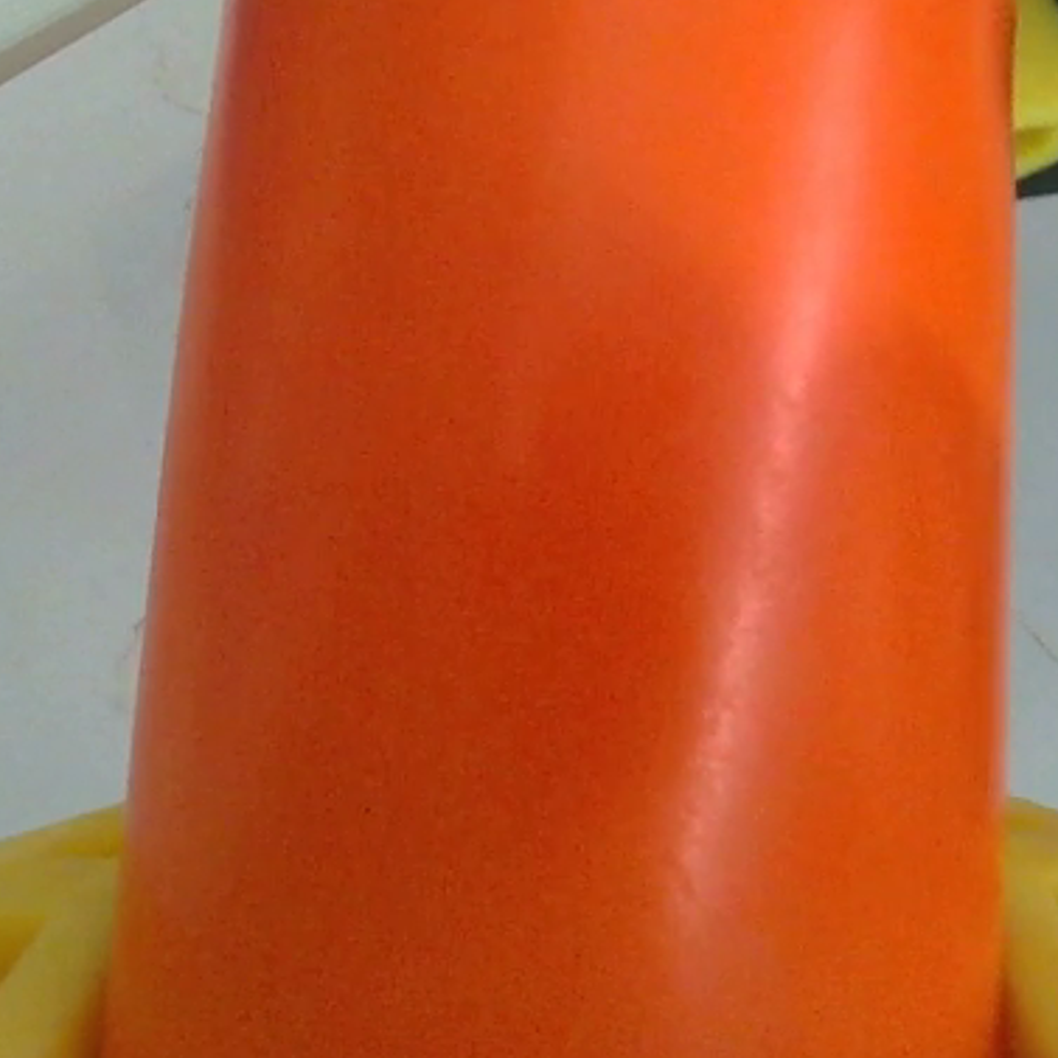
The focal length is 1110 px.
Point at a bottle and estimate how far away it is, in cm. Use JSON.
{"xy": [573, 456], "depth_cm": 5.4}
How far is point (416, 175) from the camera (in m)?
0.057
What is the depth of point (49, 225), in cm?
42.2
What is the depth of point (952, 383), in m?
0.062
